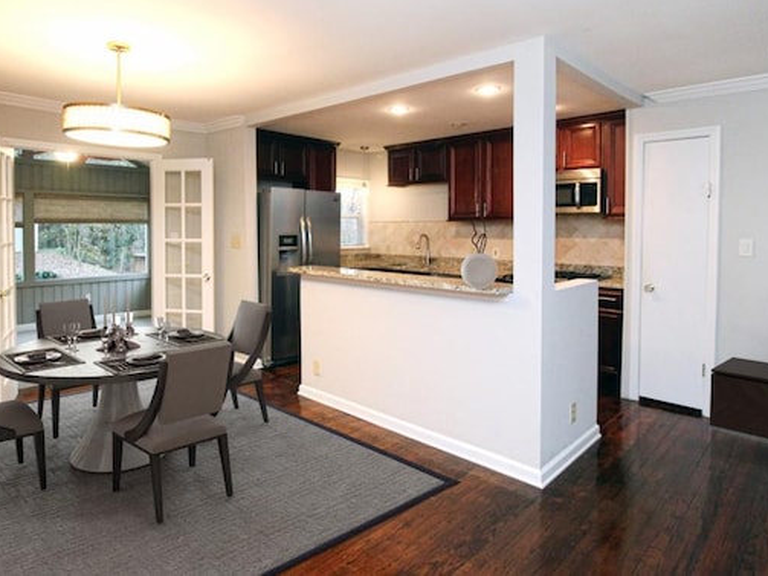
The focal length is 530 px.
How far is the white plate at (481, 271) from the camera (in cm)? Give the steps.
Endpoints: (460, 271), (497, 271)
Actual size ≈ 21.7 cm
Apparent size = 497 - 460 = 37 px
Distance from the camera = focal length × actual size / apparent size = 530 × 21.7 / 37 = 310.8 cm
